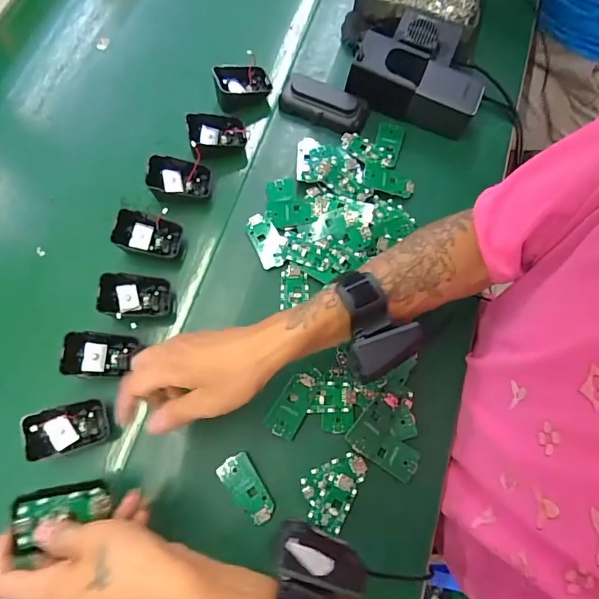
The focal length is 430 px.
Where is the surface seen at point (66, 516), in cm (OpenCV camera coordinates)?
(-18.5, 17.2, 34.5)

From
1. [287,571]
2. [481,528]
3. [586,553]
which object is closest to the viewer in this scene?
[586,553]

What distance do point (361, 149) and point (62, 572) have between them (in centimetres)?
49.3

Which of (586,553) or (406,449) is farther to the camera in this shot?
(406,449)

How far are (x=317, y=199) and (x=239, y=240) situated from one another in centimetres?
9.9

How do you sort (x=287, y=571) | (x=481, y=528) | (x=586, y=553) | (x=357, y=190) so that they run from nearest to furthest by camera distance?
1. (x=586, y=553)
2. (x=287, y=571)
3. (x=481, y=528)
4. (x=357, y=190)

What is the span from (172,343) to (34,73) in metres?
0.46

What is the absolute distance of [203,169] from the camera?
0.50 metres

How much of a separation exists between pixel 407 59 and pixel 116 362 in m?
0.47

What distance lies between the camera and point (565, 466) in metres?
0.26

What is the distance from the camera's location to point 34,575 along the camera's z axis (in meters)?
0.30

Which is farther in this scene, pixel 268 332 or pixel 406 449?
pixel 406 449

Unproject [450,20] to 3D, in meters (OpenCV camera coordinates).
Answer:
(0.196, -0.363, 0.565)

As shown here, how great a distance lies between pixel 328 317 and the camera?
351 millimetres

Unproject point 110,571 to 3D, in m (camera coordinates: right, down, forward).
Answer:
(-0.124, 0.179, 0.287)

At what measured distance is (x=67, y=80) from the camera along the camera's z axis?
57.1 cm

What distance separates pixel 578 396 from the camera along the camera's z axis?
0.848ft

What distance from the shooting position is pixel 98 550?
29.7 centimetres

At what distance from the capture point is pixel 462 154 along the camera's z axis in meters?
0.55

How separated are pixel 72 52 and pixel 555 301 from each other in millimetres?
645

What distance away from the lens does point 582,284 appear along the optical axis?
278mm

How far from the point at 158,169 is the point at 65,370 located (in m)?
0.24
